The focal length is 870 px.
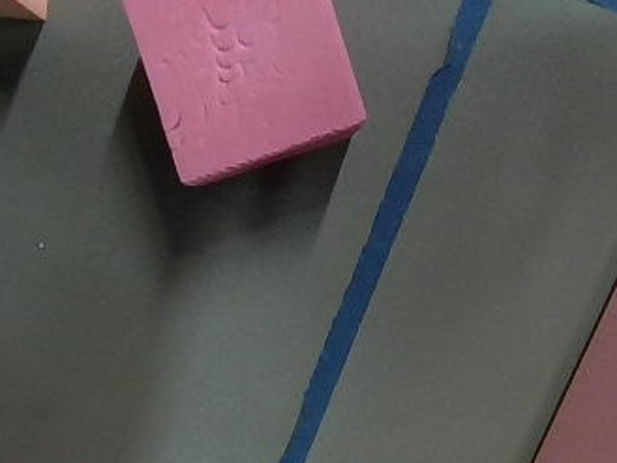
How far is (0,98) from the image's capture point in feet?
1.045

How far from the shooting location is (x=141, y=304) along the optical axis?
0.323m

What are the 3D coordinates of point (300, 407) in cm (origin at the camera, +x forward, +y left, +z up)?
(32.6, 0.3, -6.7)

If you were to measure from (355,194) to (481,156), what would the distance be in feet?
0.154

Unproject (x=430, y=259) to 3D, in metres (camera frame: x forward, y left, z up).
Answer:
(0.325, -0.045, -0.011)

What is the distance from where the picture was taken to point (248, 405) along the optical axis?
326mm

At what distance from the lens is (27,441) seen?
1.065ft

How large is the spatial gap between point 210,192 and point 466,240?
0.313ft

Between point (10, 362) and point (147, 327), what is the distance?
0.055 m

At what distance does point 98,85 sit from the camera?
0.319 m

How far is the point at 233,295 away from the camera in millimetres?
324

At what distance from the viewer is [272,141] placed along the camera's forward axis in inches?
10.38

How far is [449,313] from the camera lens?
1.069ft

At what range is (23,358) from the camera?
0.323m

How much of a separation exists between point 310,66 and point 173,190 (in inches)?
3.33

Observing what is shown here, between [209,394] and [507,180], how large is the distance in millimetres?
136

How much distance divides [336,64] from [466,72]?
0.077 metres

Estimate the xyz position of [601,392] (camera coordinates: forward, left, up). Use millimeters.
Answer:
(295, -97, -54)
